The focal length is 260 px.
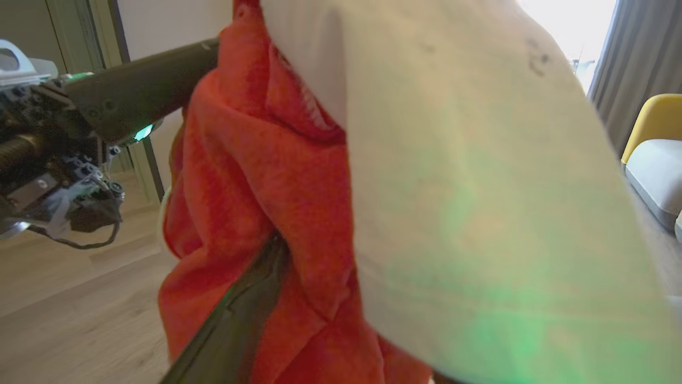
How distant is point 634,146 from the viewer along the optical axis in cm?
182.8

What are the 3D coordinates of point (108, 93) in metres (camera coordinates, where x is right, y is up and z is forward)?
(-0.101, 0.043, 0.111)

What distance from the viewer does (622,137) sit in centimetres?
235.1

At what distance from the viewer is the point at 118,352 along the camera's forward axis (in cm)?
64.8

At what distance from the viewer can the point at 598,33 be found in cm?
231.1

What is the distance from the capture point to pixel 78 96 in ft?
0.35

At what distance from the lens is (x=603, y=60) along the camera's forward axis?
7.662 feet

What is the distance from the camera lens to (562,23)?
246.7 centimetres

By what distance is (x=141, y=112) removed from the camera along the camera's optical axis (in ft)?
0.40

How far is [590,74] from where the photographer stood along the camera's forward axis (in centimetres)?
243.2
